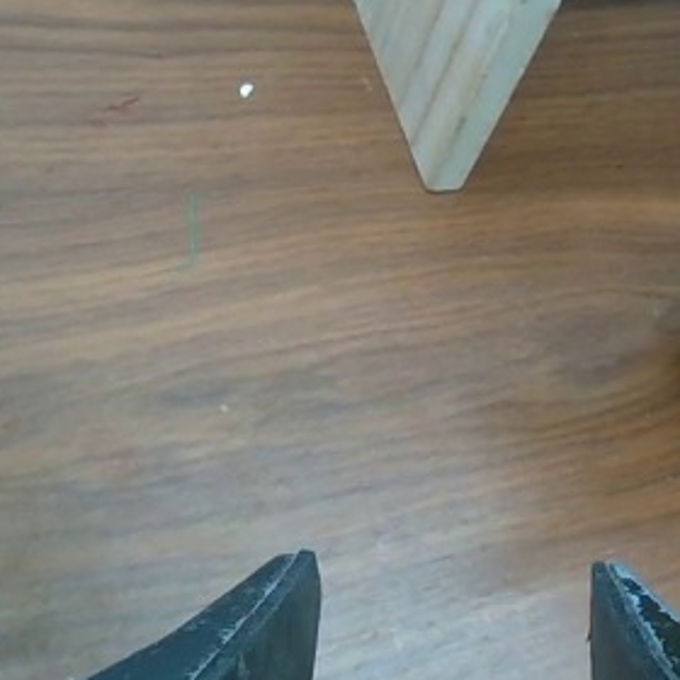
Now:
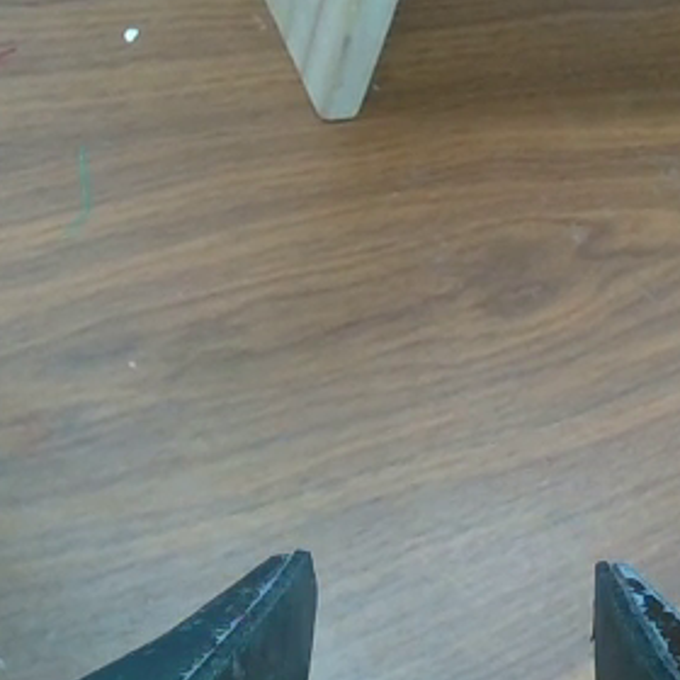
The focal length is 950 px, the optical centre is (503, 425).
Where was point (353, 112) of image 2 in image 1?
[458, 185]
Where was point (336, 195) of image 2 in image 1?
[428, 255]
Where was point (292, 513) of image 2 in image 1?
[365, 564]
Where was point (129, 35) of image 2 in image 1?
[245, 90]
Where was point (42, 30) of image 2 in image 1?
[165, 81]
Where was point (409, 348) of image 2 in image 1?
[487, 410]
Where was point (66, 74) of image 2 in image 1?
[184, 124]
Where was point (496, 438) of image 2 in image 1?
[565, 504]
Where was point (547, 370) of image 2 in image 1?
[619, 440]
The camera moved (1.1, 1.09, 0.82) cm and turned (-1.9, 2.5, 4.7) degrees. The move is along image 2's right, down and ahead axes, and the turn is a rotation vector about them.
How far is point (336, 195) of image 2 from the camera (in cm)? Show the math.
In image 1: (428, 255)
Lens distortion: small
With the camera's turn undone = (428, 255) rotated by (1.9, -2.5, -4.7) degrees = (370, 230)
Shift in y = 230 − 195 = 35 px
Pixels from centre = 230 − 425 = -195 px
Depth = (focal length × move down − pixels from centre × move ahead) ÷ shift = (950 × 1.09 − (-195) × 0.82) ÷ 35 = (1035.5 − (-159.9)) ÷ 35 = 1195.4 ÷ 35 = 34.2 cm
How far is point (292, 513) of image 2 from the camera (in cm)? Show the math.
In image 1: (365, 564)
Lens distortion: small
With the camera's turn undone = (365, 564) rotated by (1.9, -2.5, -4.7) degrees = (334, 545)
Shift in x = 334 − 292 = 42 px
Pixels from centre = 334 − 503 = -169 px
Depth = (focal length × move right − pixels from centre × move ahead) ÷ shift = (950 × 1.1 − (-169) × 0.82) ÷ 42 = (1045 − (-138.58)) ÷ 42 = 1183.58 ÷ 42 = 28.2 cm
